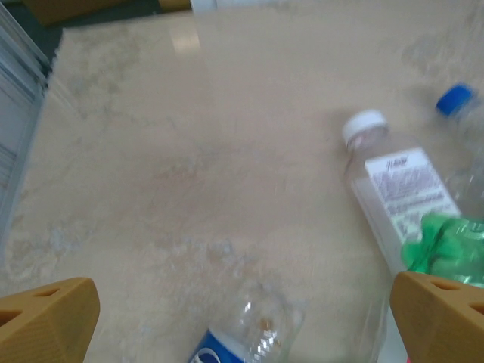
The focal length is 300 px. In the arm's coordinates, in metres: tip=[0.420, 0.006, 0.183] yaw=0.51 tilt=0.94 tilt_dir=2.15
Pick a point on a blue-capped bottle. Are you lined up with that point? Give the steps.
Blue-capped bottle: pixel (258, 327)
Spot straight below the gripper: (258, 315)
Error right in the image ≈ 0.000 m
Error up in the image ≈ -0.008 m
Image right, in the arm's axes = (cos(yaw), sin(yaw)) = (cos(0.51), sin(0.51)) = (0.873, 0.488)
Image up, in the arm's axes = (-sin(yaw), cos(yaw)) = (-0.488, 0.873)
Move = error right * image right + error up * image up = 0.000 * (0.873, 0.488) + (-0.008) * (-0.488, 0.873) = (0.004, -0.007) m
Goal = tip + move = (0.420, 0.006) + (0.004, -0.007) = (0.424, -0.001) m
Length of the move = sqrt(0.004^2 + (-0.007)^2) = 0.008 m
Lined up (within 0.02 m)? 0.008 < 0.02, so yes
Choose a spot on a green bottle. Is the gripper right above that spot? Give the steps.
Green bottle: pixel (449, 252)
Spot straight below the gripper: (258, 315)
Error right in the image ≈ 0.109 m
Error up in the image ≈ 0.027 m
Image right, in the arm's axes = (cos(yaw), sin(yaw)) = (cos(0.51), sin(0.51)) = (0.873, 0.488)
Image up, in the arm's axes = (-sin(yaw), cos(yaw)) = (-0.488, 0.873)
Move = error right * image right + error up * image up = 0.109 * (0.873, 0.488) + 0.027 * (-0.488, 0.873) = (0.082, 0.077) m
Goal = tip + move = (0.420, 0.006) + (0.082, 0.077) = (0.502, 0.083) m
Length of the move = sqrt(0.082^2 + 0.077^2) = 0.112 m
Lined up (within 0.02 m)? 0.112 >= 0.02, so no
